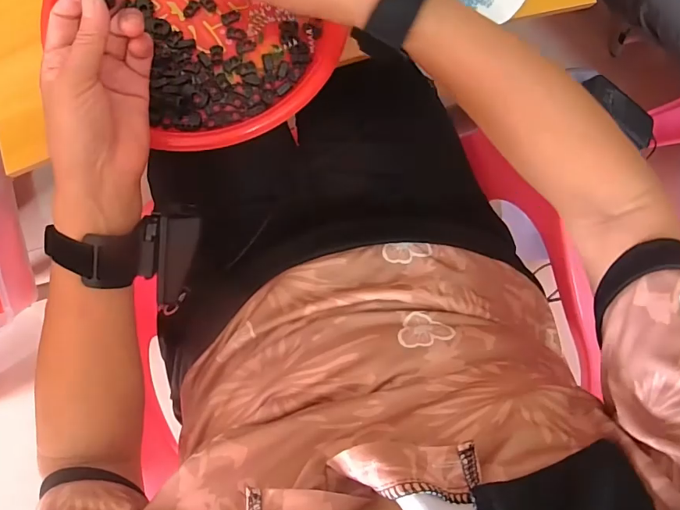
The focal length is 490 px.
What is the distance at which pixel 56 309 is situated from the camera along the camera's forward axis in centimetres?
27.7

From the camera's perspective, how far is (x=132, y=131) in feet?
0.856

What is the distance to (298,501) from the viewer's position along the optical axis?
212 mm

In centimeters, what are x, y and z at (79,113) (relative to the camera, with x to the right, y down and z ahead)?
(-13.8, -7.4, 22.4)

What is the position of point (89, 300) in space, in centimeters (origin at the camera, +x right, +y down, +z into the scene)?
(-15.8, 3.3, 28.1)

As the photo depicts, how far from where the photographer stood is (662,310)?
205 mm

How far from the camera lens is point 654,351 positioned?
20.2cm

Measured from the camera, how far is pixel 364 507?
226mm

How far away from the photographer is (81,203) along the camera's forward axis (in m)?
0.250

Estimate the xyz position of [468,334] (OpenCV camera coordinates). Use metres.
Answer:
(0.087, 0.054, 0.315)

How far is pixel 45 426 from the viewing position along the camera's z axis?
11.09 inches

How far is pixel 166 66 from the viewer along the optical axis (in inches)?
12.82
